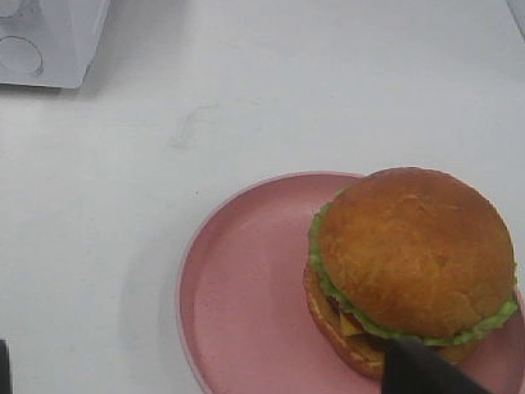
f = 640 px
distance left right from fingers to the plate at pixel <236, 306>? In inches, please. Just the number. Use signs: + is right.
1.2
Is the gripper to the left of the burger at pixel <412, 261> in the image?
yes
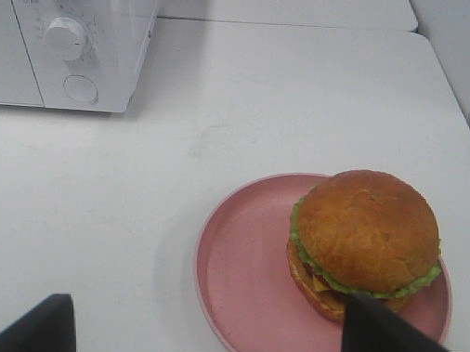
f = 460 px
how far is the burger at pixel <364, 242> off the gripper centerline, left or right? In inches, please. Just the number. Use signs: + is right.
4.4
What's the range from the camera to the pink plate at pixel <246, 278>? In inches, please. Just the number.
15.9
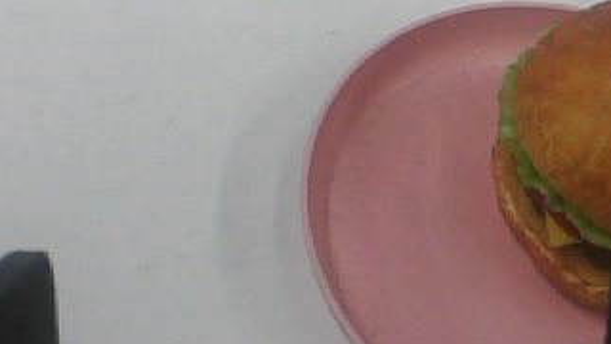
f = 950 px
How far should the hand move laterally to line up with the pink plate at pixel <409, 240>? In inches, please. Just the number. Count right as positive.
1.4
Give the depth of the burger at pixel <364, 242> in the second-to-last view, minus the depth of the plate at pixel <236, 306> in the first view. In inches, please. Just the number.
-3.2
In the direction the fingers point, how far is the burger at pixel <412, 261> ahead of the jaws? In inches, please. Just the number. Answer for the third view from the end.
7.6
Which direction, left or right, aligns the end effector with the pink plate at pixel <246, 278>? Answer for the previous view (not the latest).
right
